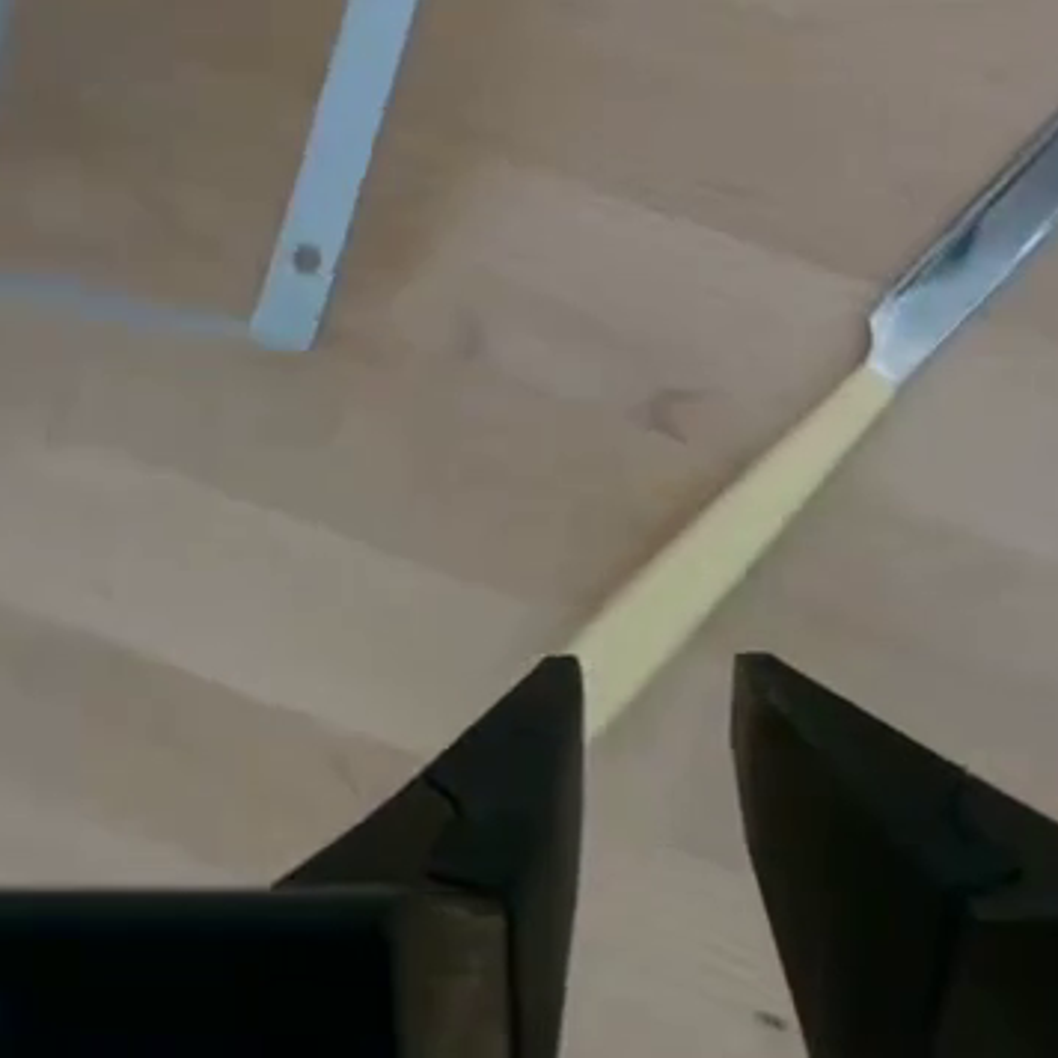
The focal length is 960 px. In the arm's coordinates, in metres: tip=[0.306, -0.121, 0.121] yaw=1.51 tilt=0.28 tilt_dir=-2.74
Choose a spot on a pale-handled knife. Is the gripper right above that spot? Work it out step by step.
Pale-handled knife: pixel (735, 554)
Going straight down, the gripper lands at: (671, 553)
Gap right in the picture: about 0.015 m
Gap up in the picture: about 0.000 m
Picture right, in the arm's axes = (cos(yaw), sin(yaw)) = (cos(1.51), sin(1.51)) = (0.061, 0.998)
Picture up, in the arm's axes = (-sin(yaw), cos(yaw)) = (-0.998, 0.061)
Move = gap right * picture right + gap up * picture up = 0.015 * (0.061, 0.998) + 0.000 * (-0.998, 0.061) = (0.001, 0.015) m
Goal = tip + move = (0.306, -0.121) + (0.001, 0.015) = (0.307, -0.106) m
Distance to move = sqrt(0.001^2 + 0.015^2) = 0.015 m
Lined up (within 0.02 m)? 0.015 < 0.02, so yes
